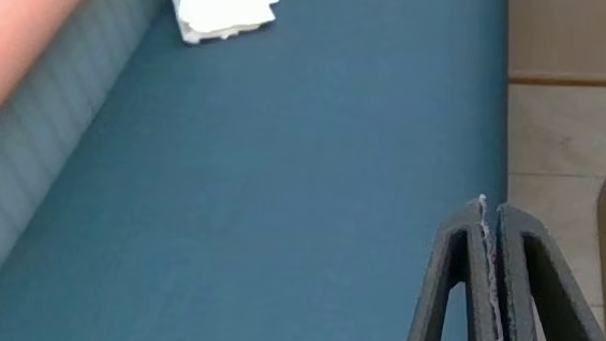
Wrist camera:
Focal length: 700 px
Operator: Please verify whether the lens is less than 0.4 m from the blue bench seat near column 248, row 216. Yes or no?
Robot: no
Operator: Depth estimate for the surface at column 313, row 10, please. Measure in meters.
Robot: Looks like 1.08 m.
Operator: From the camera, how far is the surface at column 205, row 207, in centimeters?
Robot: It's about 80 cm away.
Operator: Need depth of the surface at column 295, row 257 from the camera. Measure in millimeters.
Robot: The camera is 725 mm from the surface at column 295, row 257.
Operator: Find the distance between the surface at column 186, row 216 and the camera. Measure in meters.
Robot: Roughly 0.80 m.
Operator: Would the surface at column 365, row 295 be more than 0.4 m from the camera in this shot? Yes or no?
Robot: yes
